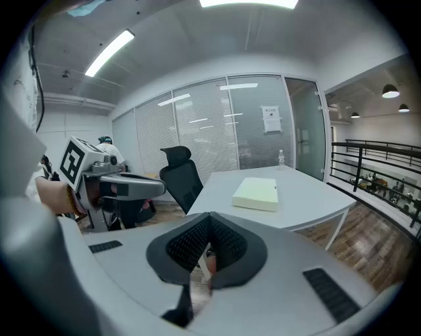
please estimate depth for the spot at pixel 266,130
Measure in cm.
Its depth is about 157.5 cm.

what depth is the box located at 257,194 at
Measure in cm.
That's 52.0 cm.

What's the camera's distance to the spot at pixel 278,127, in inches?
It's about 59.8 in away.

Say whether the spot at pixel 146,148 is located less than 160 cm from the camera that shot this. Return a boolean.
False

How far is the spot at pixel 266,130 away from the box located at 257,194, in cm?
148.5 cm

